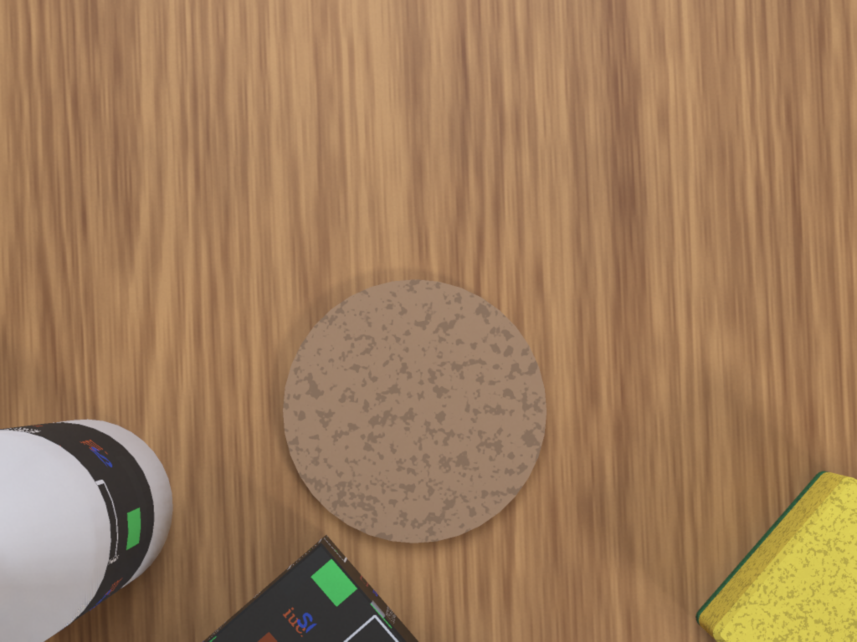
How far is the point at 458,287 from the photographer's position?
1.926ft

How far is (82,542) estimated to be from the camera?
445 mm

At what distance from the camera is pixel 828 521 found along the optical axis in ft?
1.804

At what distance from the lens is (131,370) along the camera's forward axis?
590 mm

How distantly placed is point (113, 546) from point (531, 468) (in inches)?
6.43

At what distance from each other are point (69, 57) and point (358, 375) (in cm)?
14.9

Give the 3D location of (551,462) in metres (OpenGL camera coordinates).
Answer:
(0.042, -0.049, -0.589)

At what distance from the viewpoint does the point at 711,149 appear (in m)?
0.593

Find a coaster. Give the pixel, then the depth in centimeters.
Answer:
[414, 410], 58.6 centimeters

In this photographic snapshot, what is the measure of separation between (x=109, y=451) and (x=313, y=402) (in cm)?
8.7

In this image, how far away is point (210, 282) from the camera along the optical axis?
59.1 centimetres

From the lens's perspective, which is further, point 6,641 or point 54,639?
point 54,639

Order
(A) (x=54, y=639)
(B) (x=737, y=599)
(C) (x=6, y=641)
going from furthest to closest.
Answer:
(A) (x=54, y=639), (B) (x=737, y=599), (C) (x=6, y=641)

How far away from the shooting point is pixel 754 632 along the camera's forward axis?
1.800 ft

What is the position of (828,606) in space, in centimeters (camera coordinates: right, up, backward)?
(12.8, -9.1, -54.9)

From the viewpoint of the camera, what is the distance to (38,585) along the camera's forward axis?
42.8 cm

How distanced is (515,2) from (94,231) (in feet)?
0.543

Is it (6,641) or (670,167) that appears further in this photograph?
(670,167)
